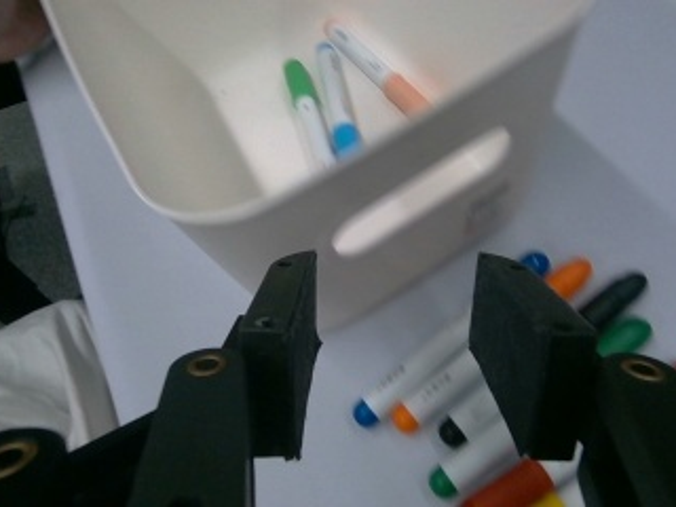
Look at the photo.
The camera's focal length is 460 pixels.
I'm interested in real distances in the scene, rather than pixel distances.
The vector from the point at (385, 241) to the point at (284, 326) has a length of 12.9 centimeters.
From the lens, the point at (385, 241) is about 19.8 centimeters away.
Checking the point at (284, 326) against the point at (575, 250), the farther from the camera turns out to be the point at (575, 250).
